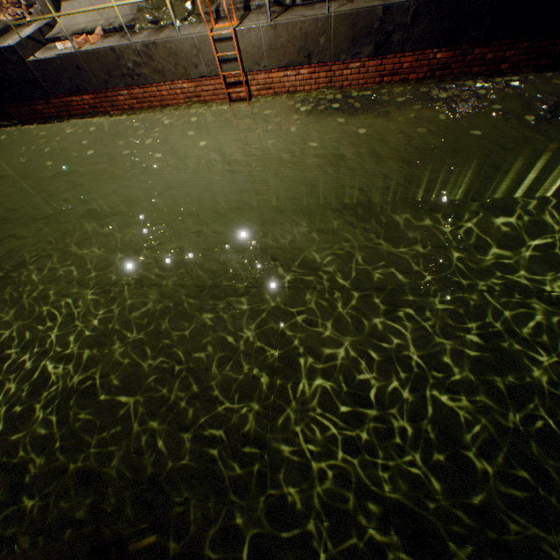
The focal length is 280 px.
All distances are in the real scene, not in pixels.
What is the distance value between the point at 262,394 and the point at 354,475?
2452 millimetres

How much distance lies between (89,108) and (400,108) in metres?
7.11

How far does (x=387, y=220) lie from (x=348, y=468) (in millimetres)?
6233

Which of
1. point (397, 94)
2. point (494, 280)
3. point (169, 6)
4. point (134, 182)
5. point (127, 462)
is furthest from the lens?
point (134, 182)

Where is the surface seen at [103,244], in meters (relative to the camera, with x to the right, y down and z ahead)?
(-6.01, -1.21, 9.55)

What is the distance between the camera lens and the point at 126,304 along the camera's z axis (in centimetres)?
852

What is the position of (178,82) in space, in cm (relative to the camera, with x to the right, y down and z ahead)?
(-215, -419, 595)

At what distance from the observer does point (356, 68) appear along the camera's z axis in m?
5.41

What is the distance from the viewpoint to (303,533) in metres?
5.05

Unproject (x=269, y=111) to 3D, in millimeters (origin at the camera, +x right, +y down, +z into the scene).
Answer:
(-222, -3414, 5676)

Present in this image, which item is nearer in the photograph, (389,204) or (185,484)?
(185,484)

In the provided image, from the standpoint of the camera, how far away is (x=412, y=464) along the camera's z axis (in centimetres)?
557

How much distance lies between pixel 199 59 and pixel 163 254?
5.48 meters

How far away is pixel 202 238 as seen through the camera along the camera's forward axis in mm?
8984

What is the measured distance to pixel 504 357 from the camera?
20.5ft

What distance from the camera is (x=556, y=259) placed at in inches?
280

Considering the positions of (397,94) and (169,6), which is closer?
(169,6)

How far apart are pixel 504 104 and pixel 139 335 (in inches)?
404

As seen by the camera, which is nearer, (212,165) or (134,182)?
(212,165)

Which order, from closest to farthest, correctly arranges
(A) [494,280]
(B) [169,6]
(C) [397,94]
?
(B) [169,6] < (C) [397,94] < (A) [494,280]

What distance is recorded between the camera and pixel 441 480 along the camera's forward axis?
5.35 metres

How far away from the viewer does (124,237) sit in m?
9.50

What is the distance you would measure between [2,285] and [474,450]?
14.5m
